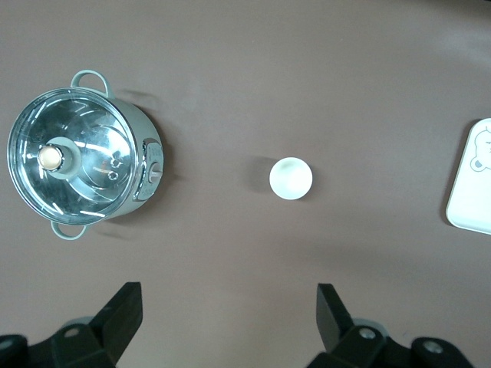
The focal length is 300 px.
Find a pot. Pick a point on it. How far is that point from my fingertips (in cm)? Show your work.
Where the fingertips would meet: pixel (229, 299), depth ≈ 16.4 cm
Pot: pixel (70, 169), depth ≈ 48.8 cm
Forward = object depth − fingertip depth = 48.8 − 16.4 = 32.4 cm
Right of the fingertips ≈ -28.2 cm
Down from the fingertips ≈ -9.2 cm
Straight-line distance = √(forward² + right² + down²) = √(32.4² + (-28.2)² + (-9.2)²) = 43.9 cm
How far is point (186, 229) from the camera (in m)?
0.653
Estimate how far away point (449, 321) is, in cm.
62.2
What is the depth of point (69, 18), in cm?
63.1
